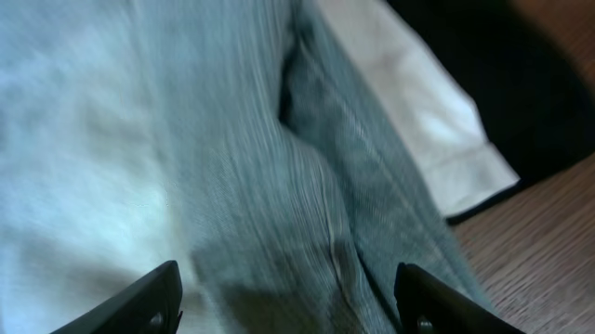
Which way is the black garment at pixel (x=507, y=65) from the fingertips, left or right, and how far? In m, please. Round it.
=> Probably 0.11 m to the right.
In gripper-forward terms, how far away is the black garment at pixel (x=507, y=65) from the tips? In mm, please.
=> 91 mm more.
